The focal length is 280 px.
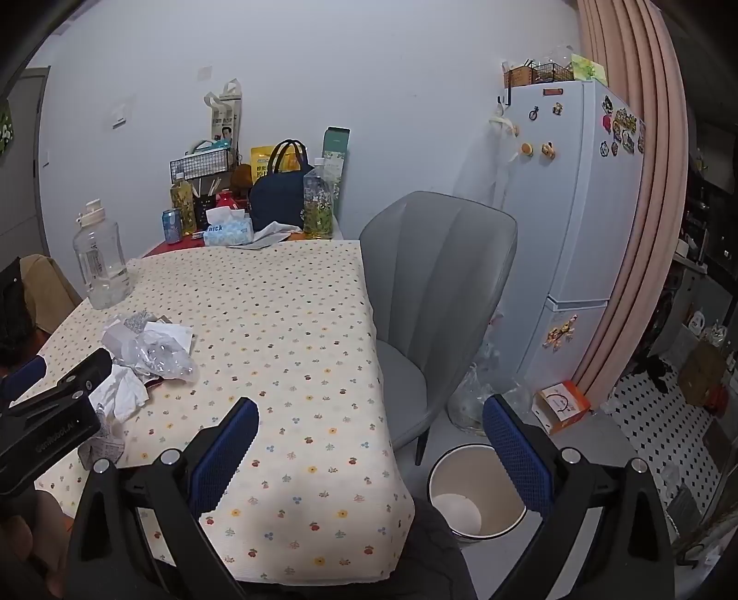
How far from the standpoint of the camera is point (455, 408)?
1100 mm

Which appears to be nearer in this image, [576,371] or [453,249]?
[453,249]

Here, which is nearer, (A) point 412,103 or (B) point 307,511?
(B) point 307,511

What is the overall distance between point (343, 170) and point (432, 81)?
1.888ft

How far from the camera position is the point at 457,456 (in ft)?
1.94

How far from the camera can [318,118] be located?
3.018 feet

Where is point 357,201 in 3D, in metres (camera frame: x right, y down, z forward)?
(-0.047, -0.492, 1.138)

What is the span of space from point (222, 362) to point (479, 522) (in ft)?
2.49

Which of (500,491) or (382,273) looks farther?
(382,273)

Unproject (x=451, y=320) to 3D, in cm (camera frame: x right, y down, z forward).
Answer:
(19.5, 0.9, 65.2)

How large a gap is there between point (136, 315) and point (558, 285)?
1.17m

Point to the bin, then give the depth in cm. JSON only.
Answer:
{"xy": [474, 489], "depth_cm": 64.4}

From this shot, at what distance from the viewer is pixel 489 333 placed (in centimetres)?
122.6

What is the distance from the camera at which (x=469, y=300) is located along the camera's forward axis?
0.58 m

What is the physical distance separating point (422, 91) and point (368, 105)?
0.25m

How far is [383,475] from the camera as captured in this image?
0.23m

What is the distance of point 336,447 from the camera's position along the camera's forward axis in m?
0.25

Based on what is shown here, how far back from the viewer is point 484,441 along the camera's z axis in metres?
1.04
